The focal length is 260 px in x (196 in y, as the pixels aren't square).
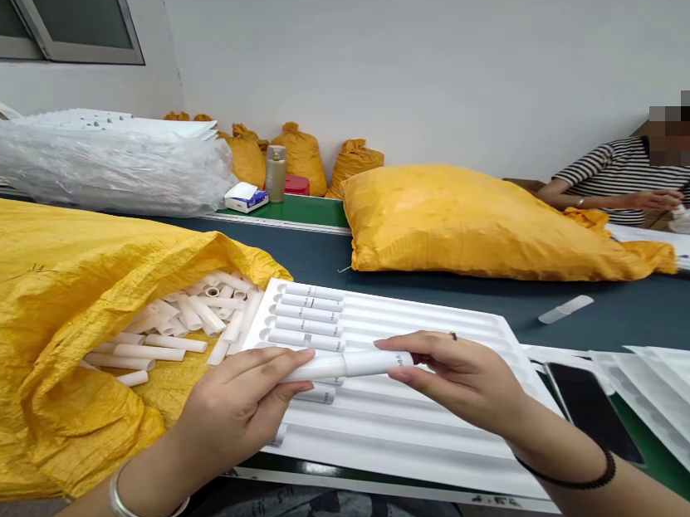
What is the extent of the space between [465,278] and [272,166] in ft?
2.250

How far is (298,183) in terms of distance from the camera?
1.632 metres

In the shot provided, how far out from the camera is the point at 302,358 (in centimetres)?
18.6

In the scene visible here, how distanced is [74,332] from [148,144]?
57.1 centimetres

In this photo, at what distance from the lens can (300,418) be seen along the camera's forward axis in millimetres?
278

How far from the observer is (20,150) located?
47.9 cm

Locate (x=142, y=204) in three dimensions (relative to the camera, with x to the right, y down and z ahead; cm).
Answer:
(-52.4, -18.8, 61.8)

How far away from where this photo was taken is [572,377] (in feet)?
1.625

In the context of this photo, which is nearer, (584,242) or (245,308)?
(245,308)

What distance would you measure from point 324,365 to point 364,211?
1.793 ft

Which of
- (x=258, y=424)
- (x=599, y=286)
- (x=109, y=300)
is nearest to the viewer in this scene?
(x=258, y=424)

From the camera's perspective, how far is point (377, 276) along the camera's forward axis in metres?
0.662

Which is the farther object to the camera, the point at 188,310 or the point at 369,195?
the point at 369,195

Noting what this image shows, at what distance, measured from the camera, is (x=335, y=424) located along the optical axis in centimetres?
28.9

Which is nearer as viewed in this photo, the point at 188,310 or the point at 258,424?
the point at 258,424

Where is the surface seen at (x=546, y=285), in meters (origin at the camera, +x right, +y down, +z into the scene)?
(0.507, 0.097, 0.759)

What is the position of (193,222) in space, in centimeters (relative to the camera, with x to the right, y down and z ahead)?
(-45.4, -14.6, 73.4)

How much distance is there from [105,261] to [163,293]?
103mm

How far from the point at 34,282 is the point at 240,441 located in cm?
35.9

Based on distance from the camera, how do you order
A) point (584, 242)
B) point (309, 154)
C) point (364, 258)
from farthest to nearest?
point (309, 154) > point (584, 242) > point (364, 258)

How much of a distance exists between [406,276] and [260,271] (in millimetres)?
390

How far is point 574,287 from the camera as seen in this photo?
0.776 metres

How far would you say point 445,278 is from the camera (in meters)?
0.710
